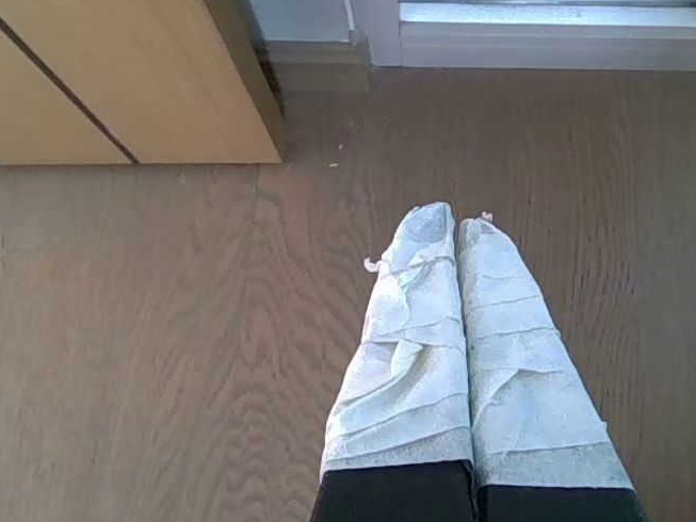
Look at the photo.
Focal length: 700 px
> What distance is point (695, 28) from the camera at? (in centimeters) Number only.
67.3
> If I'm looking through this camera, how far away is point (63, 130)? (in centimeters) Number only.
66.1
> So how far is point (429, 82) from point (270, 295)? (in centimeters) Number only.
28.8
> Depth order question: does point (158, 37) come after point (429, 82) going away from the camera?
No.
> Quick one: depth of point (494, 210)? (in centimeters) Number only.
70.2
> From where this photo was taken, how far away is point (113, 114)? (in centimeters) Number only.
62.9
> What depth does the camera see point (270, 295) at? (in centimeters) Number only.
70.1
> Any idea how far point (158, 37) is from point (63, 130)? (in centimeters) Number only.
20.3
